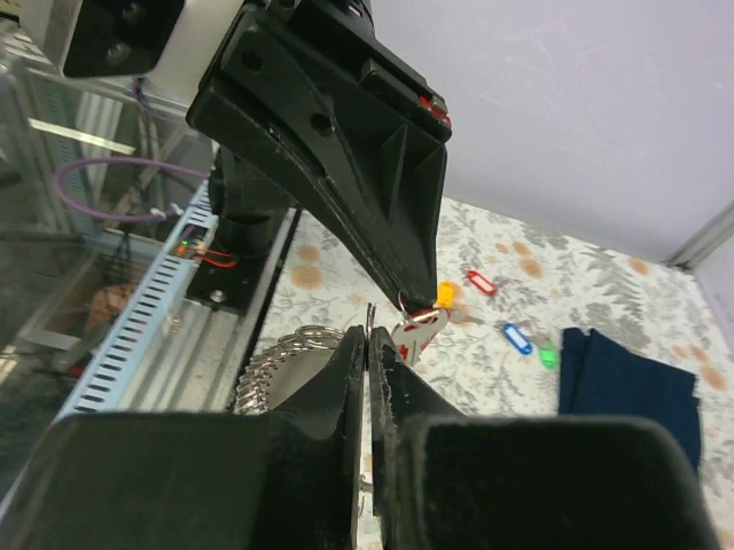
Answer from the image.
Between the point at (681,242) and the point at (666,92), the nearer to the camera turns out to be the point at (666,92).
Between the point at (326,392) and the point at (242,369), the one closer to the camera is the point at (326,392).
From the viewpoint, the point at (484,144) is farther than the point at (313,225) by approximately one hundred thirty-one millimetres.
